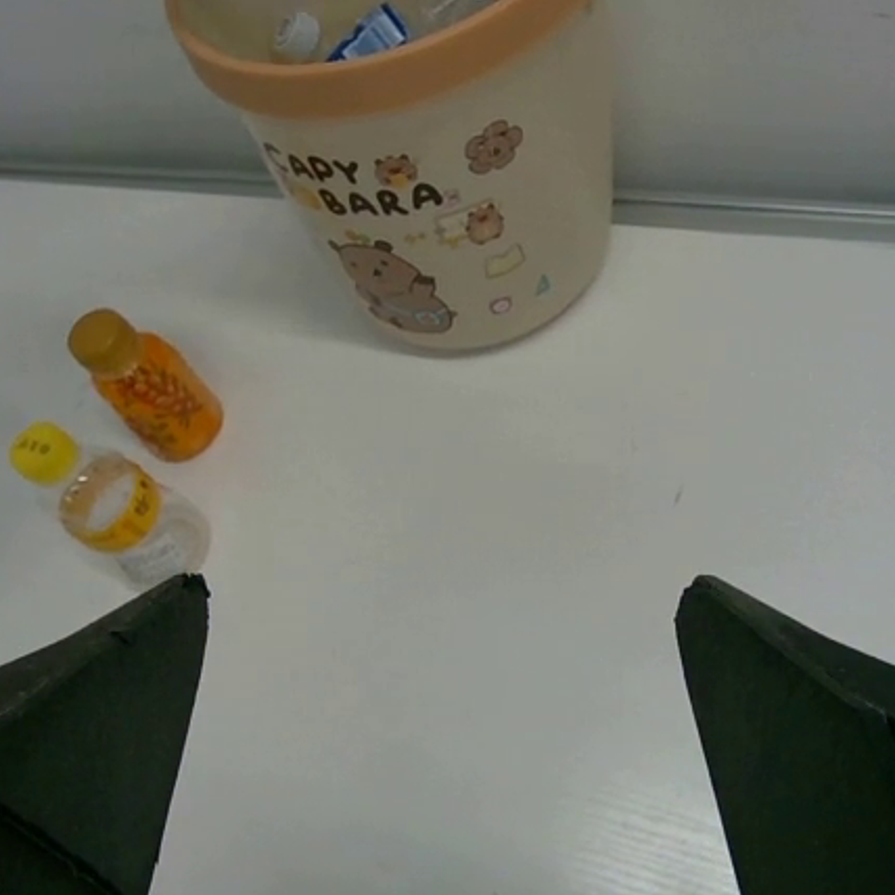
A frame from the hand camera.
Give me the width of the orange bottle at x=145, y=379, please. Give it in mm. 55 mm
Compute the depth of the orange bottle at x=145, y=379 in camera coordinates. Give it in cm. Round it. 54 cm
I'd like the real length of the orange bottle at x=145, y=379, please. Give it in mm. 120 mm
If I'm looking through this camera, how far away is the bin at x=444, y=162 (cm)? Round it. 42 cm
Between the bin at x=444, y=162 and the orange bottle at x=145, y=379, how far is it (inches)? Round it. 10 in
